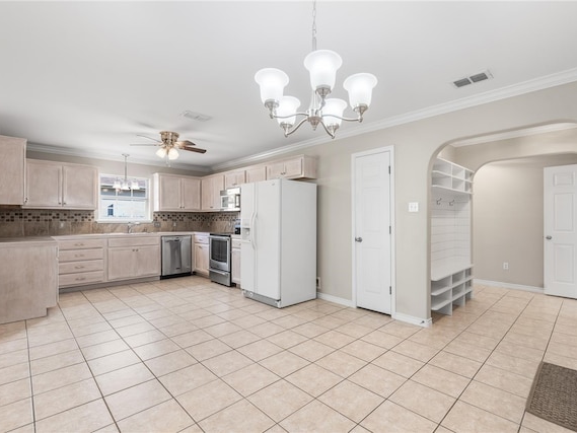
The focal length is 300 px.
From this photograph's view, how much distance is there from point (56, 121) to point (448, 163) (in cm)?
534

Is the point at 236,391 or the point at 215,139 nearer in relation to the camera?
the point at 236,391

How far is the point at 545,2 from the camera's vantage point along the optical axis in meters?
1.70

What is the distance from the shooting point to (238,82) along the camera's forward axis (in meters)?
2.81

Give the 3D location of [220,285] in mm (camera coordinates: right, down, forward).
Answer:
(-1255, 1285, 5591)

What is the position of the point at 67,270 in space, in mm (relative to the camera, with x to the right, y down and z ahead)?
(-3635, 885, 5040)

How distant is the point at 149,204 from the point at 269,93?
5.70 meters

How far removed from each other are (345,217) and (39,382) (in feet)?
11.7

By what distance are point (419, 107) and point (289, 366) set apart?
3024 mm

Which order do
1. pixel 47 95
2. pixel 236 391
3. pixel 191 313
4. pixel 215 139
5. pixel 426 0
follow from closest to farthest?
pixel 426 0 → pixel 236 391 → pixel 47 95 → pixel 191 313 → pixel 215 139

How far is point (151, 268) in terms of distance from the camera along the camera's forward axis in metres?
5.91

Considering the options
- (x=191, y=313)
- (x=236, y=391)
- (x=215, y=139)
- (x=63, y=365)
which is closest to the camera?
(x=236, y=391)

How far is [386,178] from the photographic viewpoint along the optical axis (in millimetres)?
3773

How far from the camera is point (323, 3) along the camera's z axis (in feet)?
5.73

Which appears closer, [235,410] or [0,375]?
[235,410]

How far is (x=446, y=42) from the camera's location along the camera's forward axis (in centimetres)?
210

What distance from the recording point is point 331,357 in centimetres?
266

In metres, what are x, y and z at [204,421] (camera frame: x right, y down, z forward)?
(-0.51, 1.26, 1.85)

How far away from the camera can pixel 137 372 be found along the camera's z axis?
245cm

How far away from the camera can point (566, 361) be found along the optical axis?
2528mm

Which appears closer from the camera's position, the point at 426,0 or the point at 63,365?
the point at 426,0

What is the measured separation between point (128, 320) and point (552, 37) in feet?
15.9

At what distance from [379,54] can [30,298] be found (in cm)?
473
